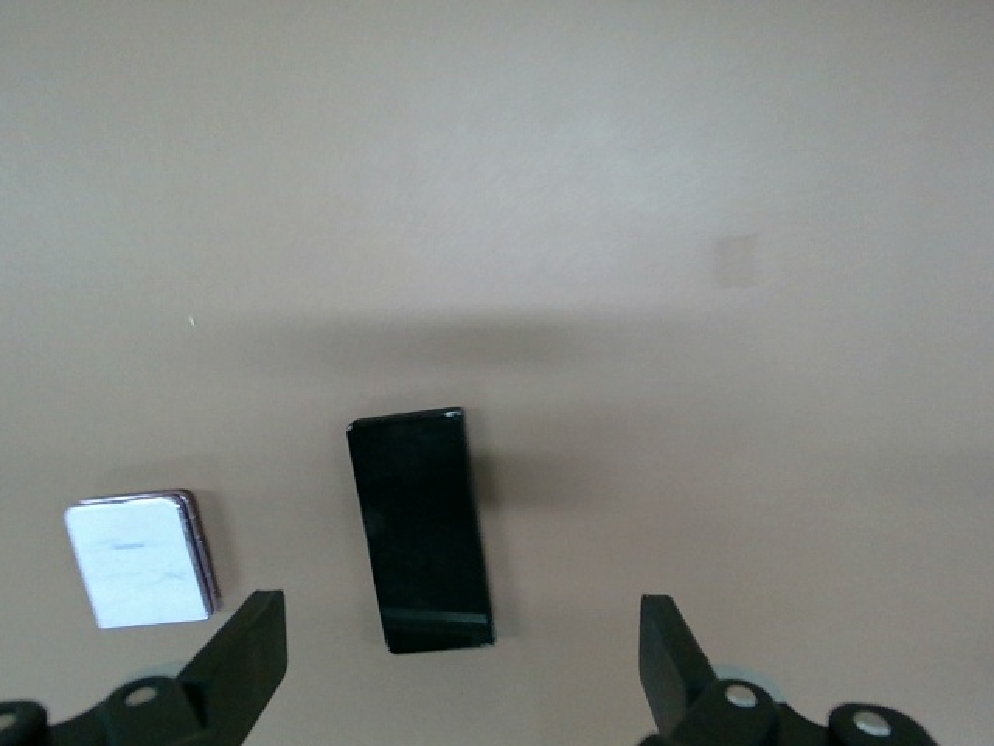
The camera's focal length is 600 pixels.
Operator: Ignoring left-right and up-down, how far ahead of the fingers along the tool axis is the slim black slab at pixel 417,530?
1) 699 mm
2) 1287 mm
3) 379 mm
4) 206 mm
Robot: 4) 206 mm
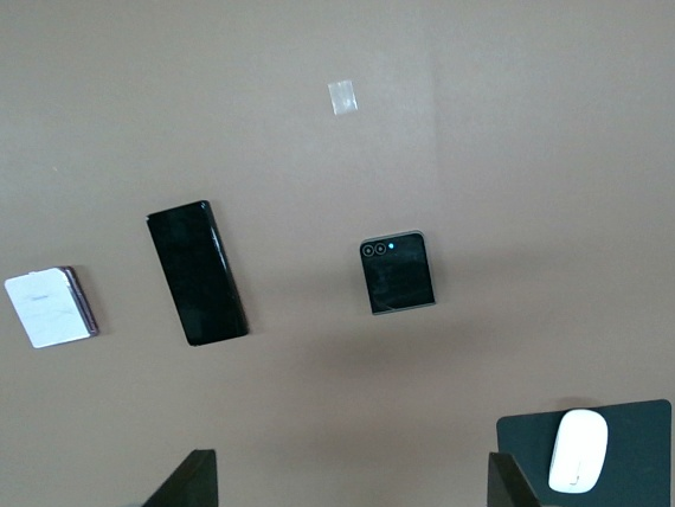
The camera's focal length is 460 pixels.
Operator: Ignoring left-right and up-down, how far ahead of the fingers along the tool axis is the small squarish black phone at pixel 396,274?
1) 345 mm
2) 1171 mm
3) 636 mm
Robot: 1) 345 mm
